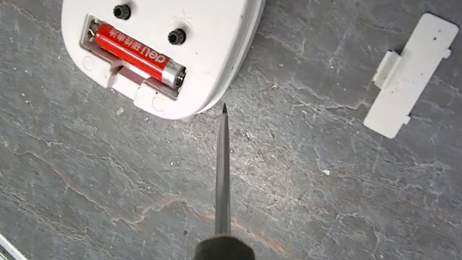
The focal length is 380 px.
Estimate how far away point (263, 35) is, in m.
0.203
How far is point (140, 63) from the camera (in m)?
0.194
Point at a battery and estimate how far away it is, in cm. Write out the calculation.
Position in the image: (123, 45)
Endpoints: (95, 30), (182, 79)
Size in pixels = √((182 − 95)² + (79 − 30)²) = 100 px
Physical size ≈ 5.1 cm
Depth = focal length × physical size ÷ size in pixels = 380 × 5.1 ÷ 100 = 19.4 cm
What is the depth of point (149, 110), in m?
0.205
